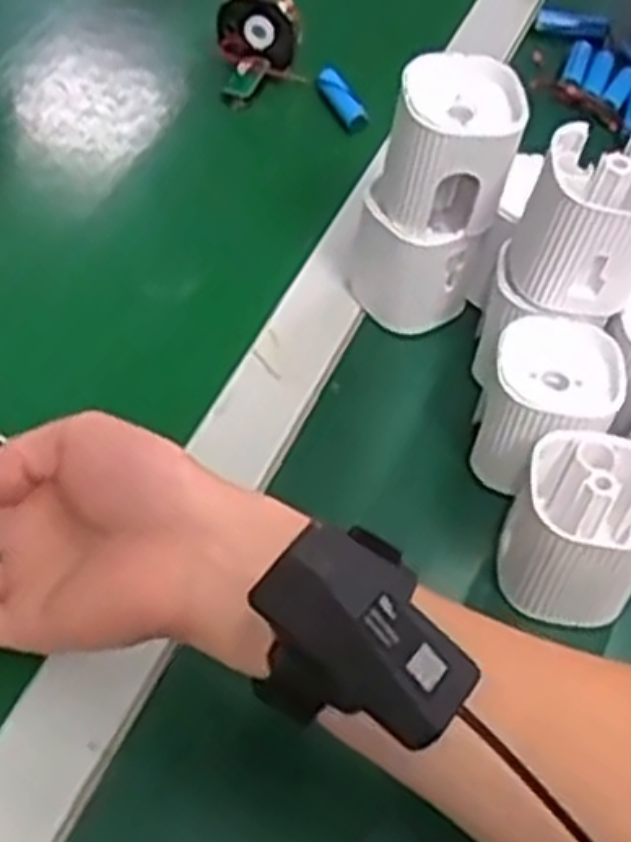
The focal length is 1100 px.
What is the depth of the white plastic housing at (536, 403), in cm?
49.3
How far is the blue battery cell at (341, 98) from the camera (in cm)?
68.9
